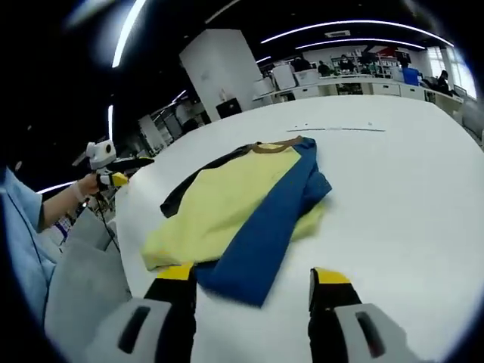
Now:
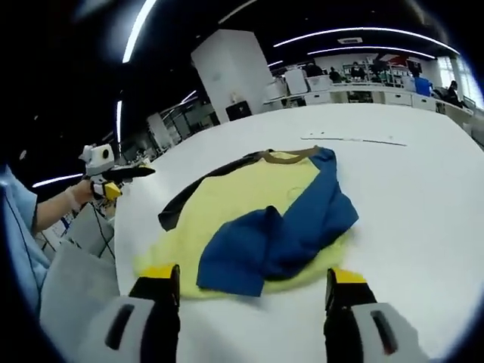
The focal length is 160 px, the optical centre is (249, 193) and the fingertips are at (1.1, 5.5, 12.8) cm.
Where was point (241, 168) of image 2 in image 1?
[233, 160]
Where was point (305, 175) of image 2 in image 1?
[288, 161]
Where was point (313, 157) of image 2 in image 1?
[296, 146]
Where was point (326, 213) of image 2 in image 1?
[304, 189]
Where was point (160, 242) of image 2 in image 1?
[162, 228]
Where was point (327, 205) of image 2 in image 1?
[305, 182]
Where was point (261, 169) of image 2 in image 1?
[250, 159]
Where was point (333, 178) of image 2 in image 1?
[312, 161]
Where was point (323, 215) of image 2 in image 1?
[301, 191]
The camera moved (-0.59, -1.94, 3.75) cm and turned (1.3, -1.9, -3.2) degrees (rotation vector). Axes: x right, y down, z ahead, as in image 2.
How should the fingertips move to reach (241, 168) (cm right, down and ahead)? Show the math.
Match in image 1: (233, 160)
Lens distortion: small
Without the rotation = (233, 160) rotated by (-1.3, 1.9, 3.2) degrees = (240, 163)
Shift in y = 163 - 168 = -5 px, too small to triangulate
Estimated depth ~ 36.4 cm
Right of the camera = (x - centre x) * depth / focal length = (241 - 249) * 36.4 / 160 = -1.8 cm
Down from the camera = (y - centre y) * depth / focal length = (168 - 193) * 36.4 / 160 = -5.7 cm
Offset = (right, down, depth) - fingertips = (-1.8, -5.7, 36.4) - (1.1, 5.5, 12.8) = (-2.9, -11.2, 23.6) cm
Between the fingers? no
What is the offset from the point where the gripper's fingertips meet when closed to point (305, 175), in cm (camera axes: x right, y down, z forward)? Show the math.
Match in image 1: (288, 161)
Lens distortion: small
Without the rotation = (288, 161) rotated by (-1.3, 1.9, 3.2) degrees = (295, 167)
Shift in x = 295 - 305 = -10 px
Pixels from centre = 295 - 249 = 46 px
Depth = (focal length * move right - pixels from centre * move ahead) / shift = (160 * (-0.59) - 46 * 3.75) / (-10) = (-94.4 - 172.5) / (-10) = -266.9 / (-10) = 26.7 cm
Right of the camera ~ 9.6 cm
Down from the camera ~ -3.1 cm
Offset = (right, down, depth) - fingertips = (9.6, -3.1, 26.7) - (1.1, 5.5, 12.8) = (8.5, -8.6, 13.9) cm
Between the fingers? no
